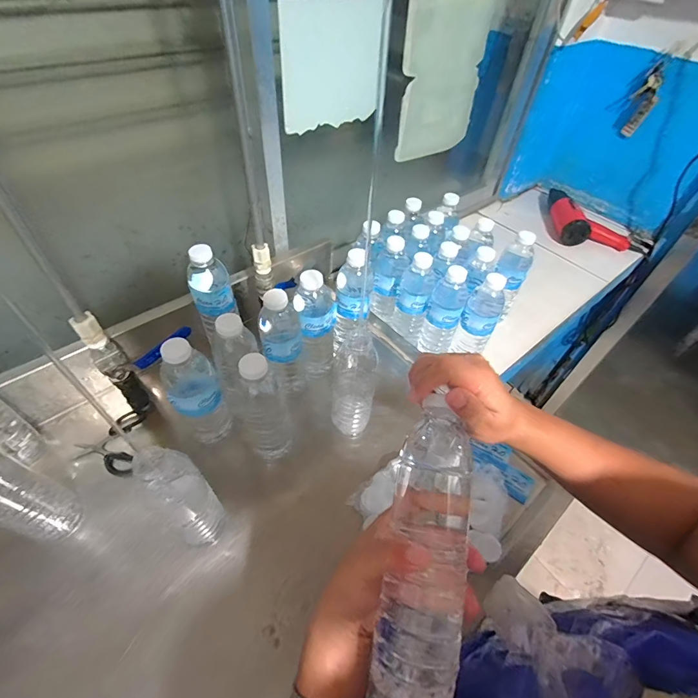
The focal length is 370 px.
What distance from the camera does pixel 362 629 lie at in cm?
29.0

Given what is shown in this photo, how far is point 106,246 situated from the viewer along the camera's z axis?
57.3cm

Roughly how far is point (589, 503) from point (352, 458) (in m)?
0.32

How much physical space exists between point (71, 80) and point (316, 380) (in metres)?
0.61

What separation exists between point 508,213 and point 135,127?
37.78 inches

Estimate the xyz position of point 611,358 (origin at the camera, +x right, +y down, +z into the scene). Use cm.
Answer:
(140.7, 5.0, 199.1)

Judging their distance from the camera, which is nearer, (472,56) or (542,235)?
(472,56)

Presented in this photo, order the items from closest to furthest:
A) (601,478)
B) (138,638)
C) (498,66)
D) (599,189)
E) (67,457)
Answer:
1. (601,478)
2. (138,638)
3. (67,457)
4. (498,66)
5. (599,189)

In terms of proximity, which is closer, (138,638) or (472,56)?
(138,638)

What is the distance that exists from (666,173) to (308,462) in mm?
1176

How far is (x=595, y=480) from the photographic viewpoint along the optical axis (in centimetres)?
35.1

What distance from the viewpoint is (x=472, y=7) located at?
2.172 feet

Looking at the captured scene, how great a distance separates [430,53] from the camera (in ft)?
2.28

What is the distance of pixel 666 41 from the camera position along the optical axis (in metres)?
0.88

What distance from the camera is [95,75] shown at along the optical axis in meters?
0.60

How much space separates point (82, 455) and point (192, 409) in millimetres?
219

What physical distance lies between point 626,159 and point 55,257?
53.25 inches

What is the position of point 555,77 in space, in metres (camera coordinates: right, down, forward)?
(0.523, -0.689, 0.945)

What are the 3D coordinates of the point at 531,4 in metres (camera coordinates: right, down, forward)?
(0.482, -0.908, 0.980)

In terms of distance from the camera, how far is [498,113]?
1091mm

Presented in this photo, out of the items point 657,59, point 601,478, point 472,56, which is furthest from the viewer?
point 657,59

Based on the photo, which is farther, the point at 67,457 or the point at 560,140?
the point at 560,140

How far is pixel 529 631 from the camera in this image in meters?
0.26
